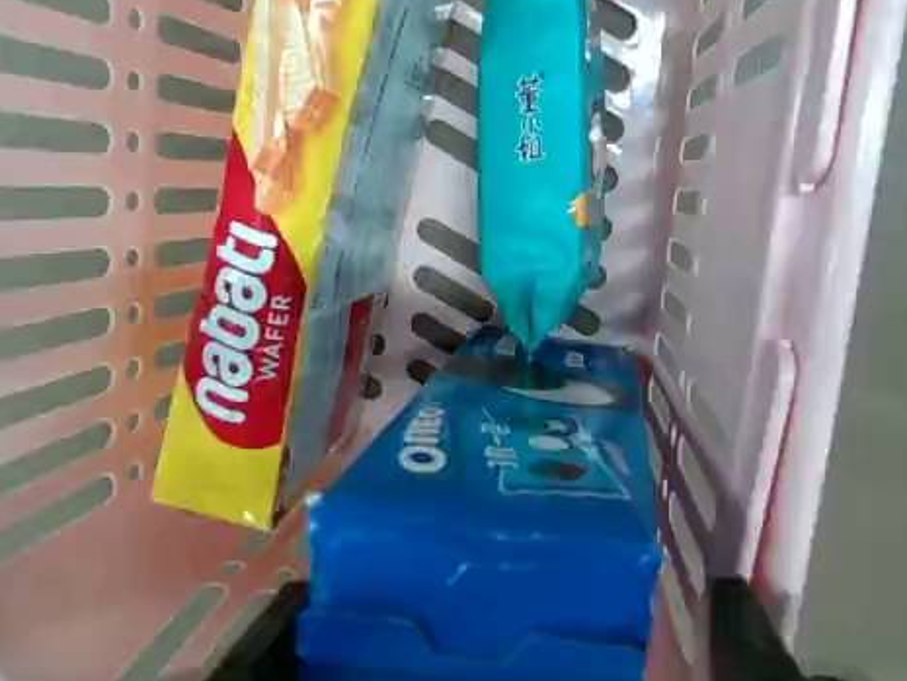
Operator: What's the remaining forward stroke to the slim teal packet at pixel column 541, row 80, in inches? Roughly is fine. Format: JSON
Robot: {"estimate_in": 4}
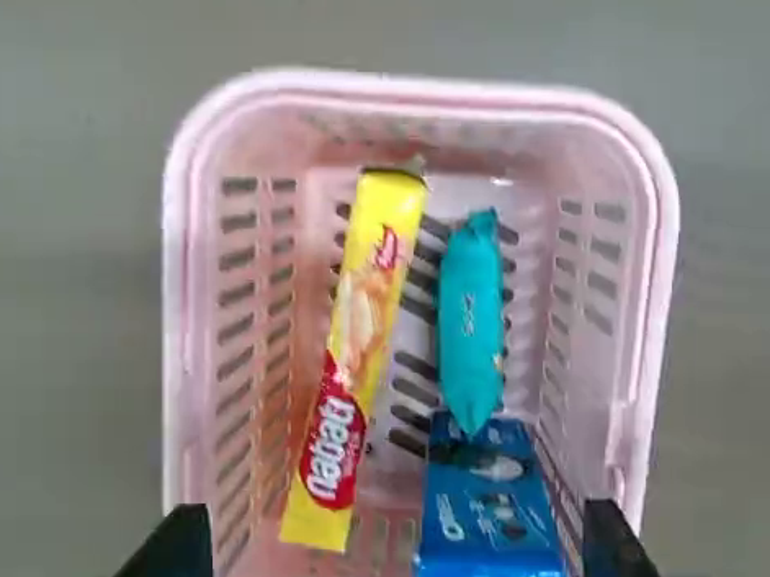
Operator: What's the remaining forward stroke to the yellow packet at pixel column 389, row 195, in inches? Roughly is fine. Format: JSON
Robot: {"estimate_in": 6}
